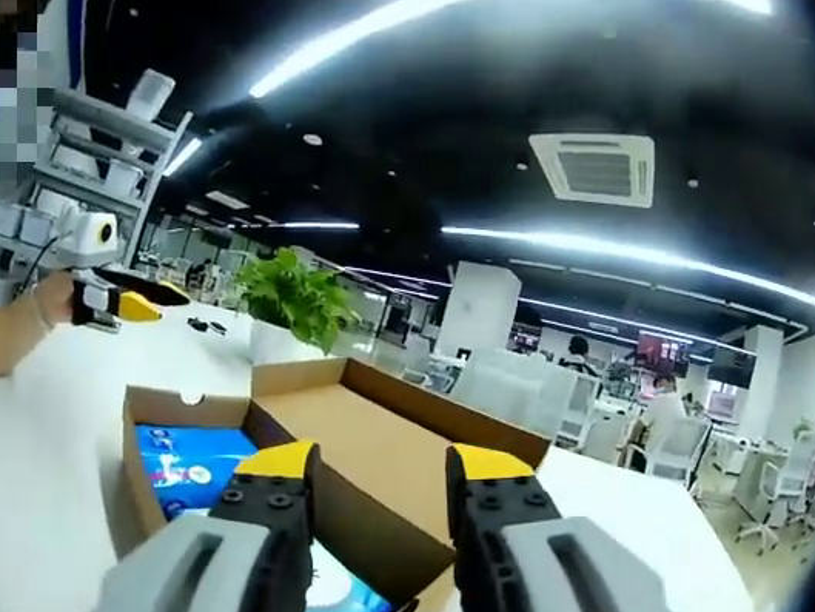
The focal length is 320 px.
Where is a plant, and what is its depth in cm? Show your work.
Position in the image: (288, 295)
Edge pixels: (243, 267), (346, 323)
Size in the image = sqrt((346 - 243)**2 + (323 - 267)**2) = 117 px
Real size ~ 32.4 cm
Distance from the camera = focal length * real size / size in the image = 320 * 32.4 / 117 = 88.6 cm
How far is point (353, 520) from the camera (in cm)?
21.3
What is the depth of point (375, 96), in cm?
228.3
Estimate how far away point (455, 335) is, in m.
4.82
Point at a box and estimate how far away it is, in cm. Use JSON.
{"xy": [381, 429], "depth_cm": 33.5}
